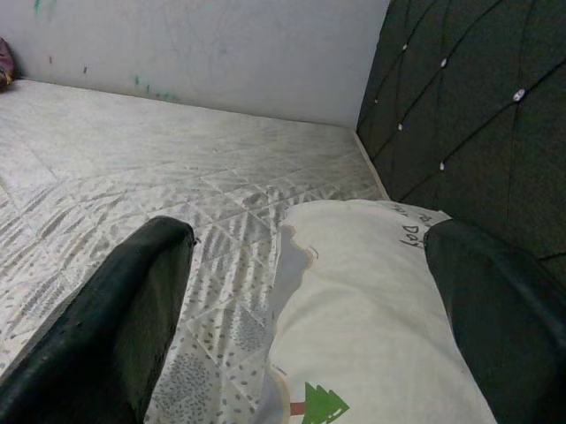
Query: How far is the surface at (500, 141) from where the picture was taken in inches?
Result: Close to 21.9 inches.
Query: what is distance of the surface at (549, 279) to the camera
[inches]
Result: I'd say 2.7 inches.
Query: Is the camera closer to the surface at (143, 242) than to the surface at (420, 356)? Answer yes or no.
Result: Yes
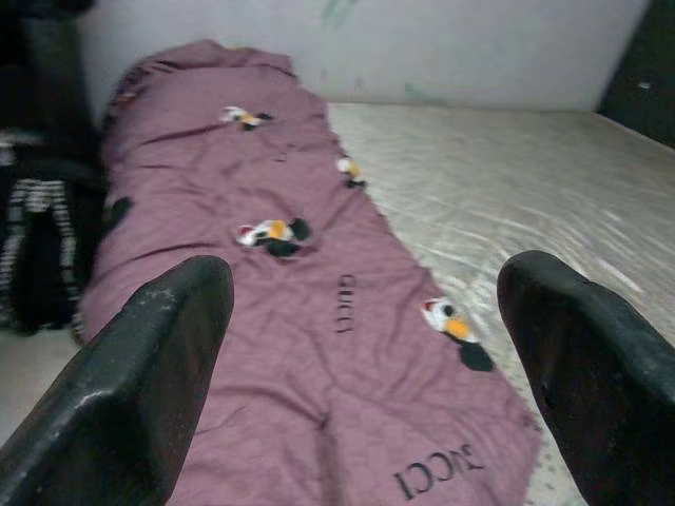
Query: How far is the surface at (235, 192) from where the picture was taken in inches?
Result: Close to 31.8 inches.
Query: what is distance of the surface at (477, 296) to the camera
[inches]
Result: I'd say 27.8 inches.
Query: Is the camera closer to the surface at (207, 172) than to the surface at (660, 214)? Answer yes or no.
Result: Yes
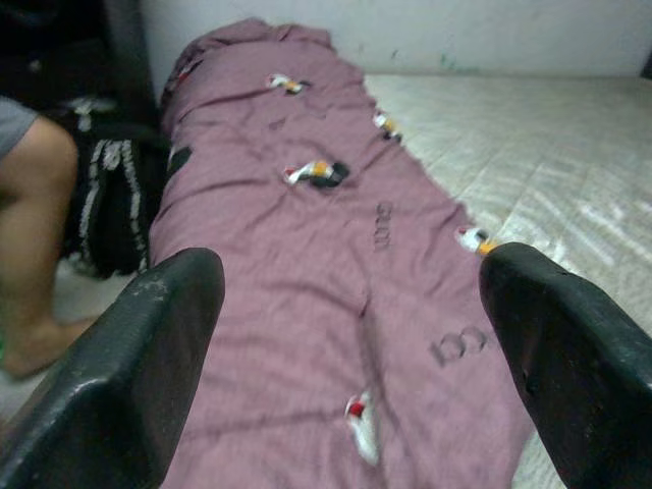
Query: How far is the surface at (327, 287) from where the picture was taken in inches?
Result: Close to 20.0 inches.
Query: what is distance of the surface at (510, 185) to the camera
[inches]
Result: I'd say 32.8 inches.
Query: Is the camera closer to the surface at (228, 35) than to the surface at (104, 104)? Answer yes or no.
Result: No
